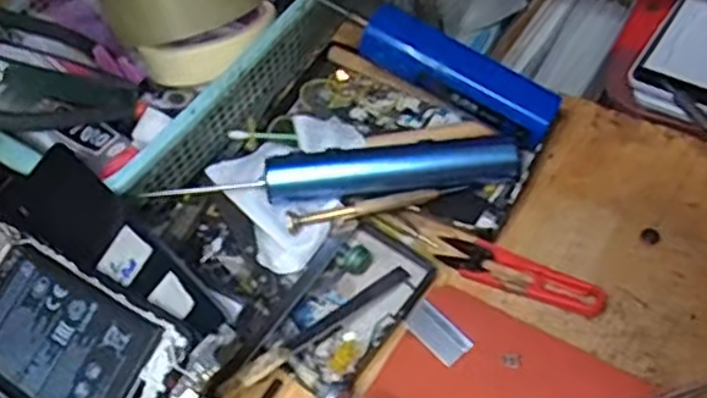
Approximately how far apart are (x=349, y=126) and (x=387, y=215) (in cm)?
7.6

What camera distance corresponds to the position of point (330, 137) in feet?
1.62

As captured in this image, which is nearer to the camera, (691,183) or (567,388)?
(567,388)

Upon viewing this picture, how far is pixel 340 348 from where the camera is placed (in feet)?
1.40

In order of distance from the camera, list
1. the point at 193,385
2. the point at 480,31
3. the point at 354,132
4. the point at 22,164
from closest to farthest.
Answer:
the point at 193,385
the point at 22,164
the point at 354,132
the point at 480,31

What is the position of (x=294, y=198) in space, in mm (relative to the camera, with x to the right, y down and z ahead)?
(-35, -1, 458)

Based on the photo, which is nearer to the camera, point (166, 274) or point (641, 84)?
point (166, 274)

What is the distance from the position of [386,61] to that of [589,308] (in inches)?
7.72

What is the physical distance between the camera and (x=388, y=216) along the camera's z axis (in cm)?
46.4

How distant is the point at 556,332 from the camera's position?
16.12 inches

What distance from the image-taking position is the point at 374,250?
453 mm

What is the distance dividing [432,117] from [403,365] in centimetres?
17.4

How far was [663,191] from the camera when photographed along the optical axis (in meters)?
0.44

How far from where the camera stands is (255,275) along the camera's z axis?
44.7 centimetres

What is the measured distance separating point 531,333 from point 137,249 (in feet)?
0.71

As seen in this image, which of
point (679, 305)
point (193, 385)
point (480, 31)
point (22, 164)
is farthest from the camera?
point (480, 31)

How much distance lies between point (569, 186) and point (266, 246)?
0.19 meters

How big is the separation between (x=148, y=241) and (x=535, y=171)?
0.769 ft

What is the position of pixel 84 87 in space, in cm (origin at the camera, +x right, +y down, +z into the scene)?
(-15.9, -6.7, 45.8)

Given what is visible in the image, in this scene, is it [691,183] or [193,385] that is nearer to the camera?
[193,385]

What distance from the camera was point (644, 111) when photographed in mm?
507

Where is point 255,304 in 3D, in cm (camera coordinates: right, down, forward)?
(-5.6, 6.1, 44.9)

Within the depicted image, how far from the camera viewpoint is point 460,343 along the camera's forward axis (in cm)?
41.1
